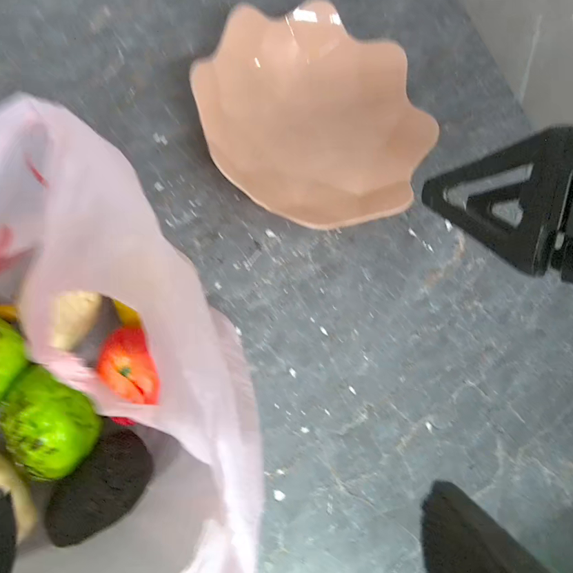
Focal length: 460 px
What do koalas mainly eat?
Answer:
Koalas mainly eat eucalyptus leaves.
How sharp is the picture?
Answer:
The picture is somewhat soft and blurry.
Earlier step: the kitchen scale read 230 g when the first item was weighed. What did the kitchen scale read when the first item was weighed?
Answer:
The kitchen scale read 230 g.
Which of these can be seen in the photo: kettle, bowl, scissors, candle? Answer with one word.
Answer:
Bowl
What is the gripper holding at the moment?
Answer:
Nothing
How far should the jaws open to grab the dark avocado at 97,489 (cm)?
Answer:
The physical width of the dark avocado at 97,489 comes out to 4.7 cm.
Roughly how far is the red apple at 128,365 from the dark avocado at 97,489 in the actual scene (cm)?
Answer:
In the real scene, the red apple at 128,365 and the dark avocado at 97,489 are separated by 8.4 cm, point to point.
